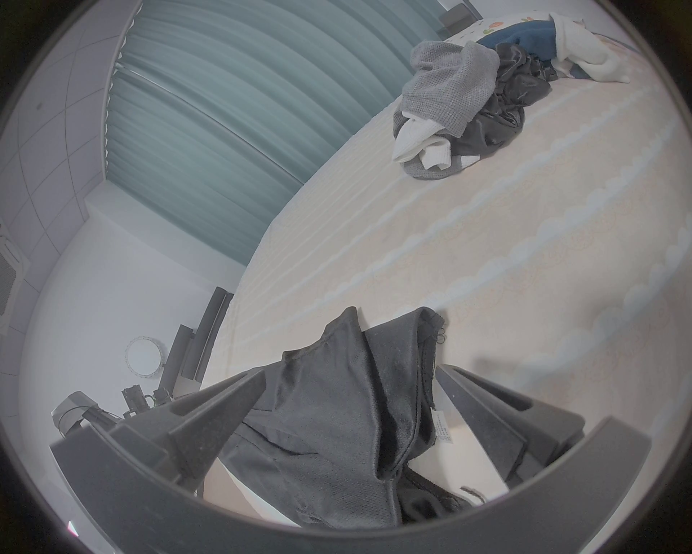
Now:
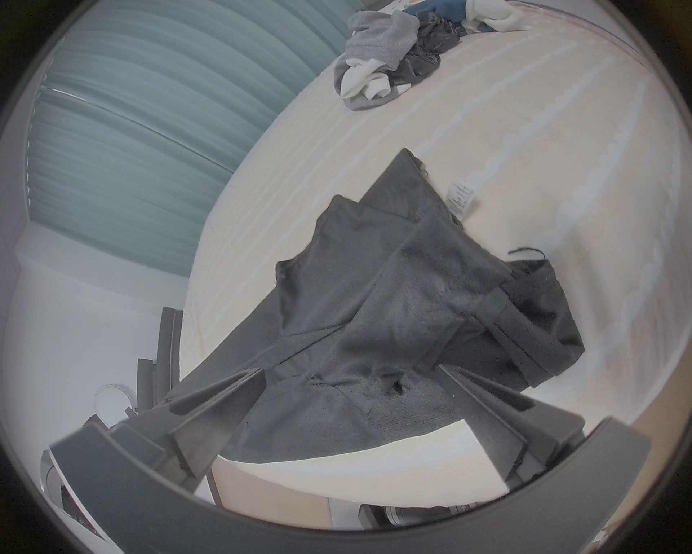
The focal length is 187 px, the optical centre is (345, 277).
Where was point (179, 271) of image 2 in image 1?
[240, 259]
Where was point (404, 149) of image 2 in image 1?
[421, 311]
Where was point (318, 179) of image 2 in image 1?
[349, 262]
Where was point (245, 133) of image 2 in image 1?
[318, 148]
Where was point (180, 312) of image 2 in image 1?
[230, 296]
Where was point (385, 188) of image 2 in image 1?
[388, 342]
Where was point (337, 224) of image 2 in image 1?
[340, 344]
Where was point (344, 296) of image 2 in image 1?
[320, 421]
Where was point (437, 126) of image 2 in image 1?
[491, 256]
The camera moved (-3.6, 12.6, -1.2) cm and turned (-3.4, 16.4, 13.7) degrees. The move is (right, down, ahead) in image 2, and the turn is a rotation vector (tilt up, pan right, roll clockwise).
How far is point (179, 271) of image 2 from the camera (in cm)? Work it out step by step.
In image 1: (240, 259)
Lens distortion: too large to triangulate
Depth: about 189.7 cm
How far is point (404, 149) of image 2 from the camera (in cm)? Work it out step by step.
In image 1: (421, 311)
Lens distortion: too large to triangulate
Depth: about 14.9 cm
